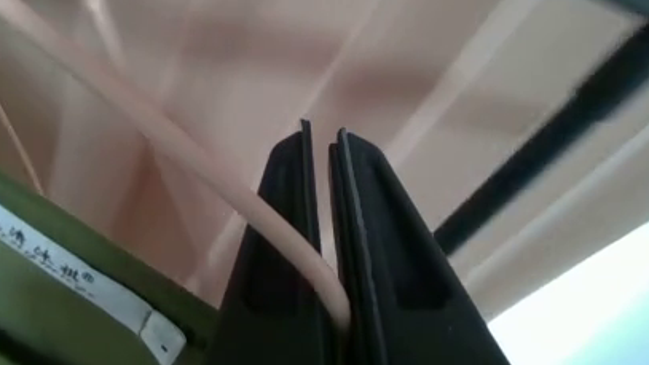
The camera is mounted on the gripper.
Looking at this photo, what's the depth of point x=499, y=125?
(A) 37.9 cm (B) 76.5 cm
B

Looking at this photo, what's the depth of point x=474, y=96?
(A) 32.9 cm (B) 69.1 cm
B

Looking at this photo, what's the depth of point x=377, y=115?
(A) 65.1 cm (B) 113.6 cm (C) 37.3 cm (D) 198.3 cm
A

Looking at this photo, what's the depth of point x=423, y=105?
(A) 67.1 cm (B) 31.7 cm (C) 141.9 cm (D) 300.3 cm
A

